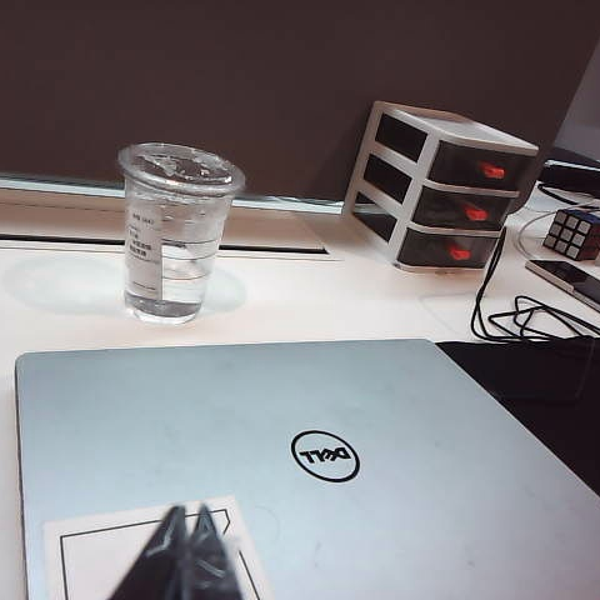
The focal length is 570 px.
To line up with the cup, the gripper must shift left.
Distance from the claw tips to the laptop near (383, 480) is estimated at 24.4 cm.
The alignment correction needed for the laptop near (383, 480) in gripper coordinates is 8.4 cm to the right and 16.0 cm down.
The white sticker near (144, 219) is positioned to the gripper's left.
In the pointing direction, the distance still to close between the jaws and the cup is 31.3 cm.
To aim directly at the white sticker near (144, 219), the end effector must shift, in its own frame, down.
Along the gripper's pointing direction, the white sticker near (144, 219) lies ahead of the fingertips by 31.9 cm.
